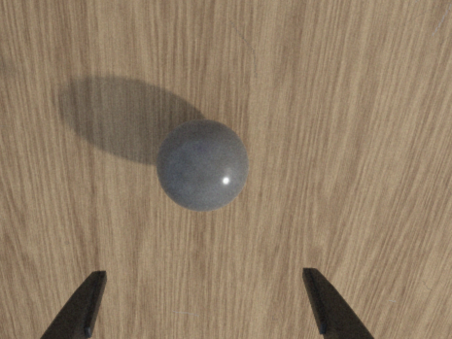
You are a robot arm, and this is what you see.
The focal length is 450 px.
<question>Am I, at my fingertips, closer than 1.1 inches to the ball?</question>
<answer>Nope.</answer>
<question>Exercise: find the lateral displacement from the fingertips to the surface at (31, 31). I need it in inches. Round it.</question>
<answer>Left: 3 inches.</answer>
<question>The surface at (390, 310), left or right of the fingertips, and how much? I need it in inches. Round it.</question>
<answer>Right: 5 inches.</answer>
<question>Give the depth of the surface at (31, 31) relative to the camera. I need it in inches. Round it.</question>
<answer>Roughly 8 inches.</answer>
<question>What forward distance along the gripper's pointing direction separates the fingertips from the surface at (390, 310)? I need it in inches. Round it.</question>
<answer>Roughly 3 inches.</answer>
